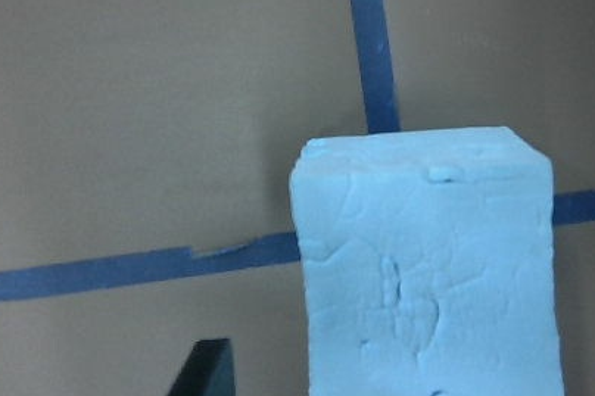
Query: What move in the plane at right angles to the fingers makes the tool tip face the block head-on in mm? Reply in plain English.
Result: Just 3 millimeters to the left and 32 millimeters up.
